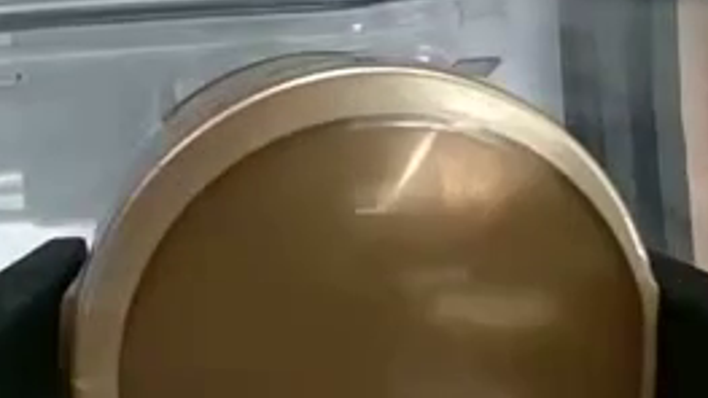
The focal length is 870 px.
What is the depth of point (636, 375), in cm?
8.6
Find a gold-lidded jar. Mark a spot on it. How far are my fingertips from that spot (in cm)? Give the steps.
Where the fingertips would meet: pixel (340, 273), depth ≈ 10.9 cm
Gold-lidded jar: pixel (362, 361), depth ≈ 8.3 cm
Ahead = object depth - fingertip depth = 8.3 - 10.9 = -2.6 cm
Right of the fingertips ≈ 0.0 cm
Down from the fingertips ≈ 0.4 cm
Distance = sqrt(ahead^2 + right^2 + down^2) = sqrt((-2.6)^2 + 0.0^2 + 0.4^2) = 2.6 cm
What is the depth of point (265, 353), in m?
0.08
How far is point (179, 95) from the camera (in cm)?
19.2
